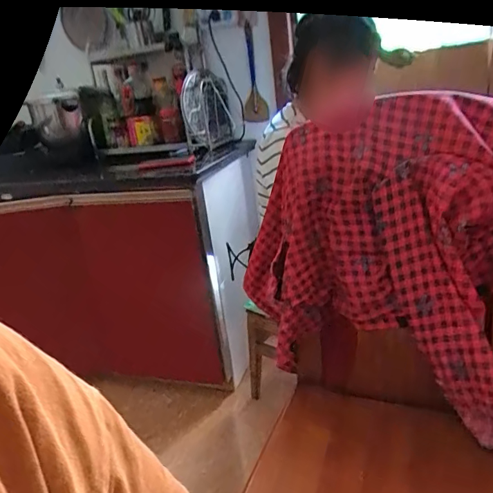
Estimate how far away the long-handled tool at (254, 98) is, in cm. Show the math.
Edges: (249, 21), (249, 122)
Actual size across the view: about 38.3 cm
Size in pixels = 122 - 21 = 101 px
Focal length: about 430 px
Depth = focal length * actual size / size in pixels = 430 * 38.3 / 101 = 163.1 cm
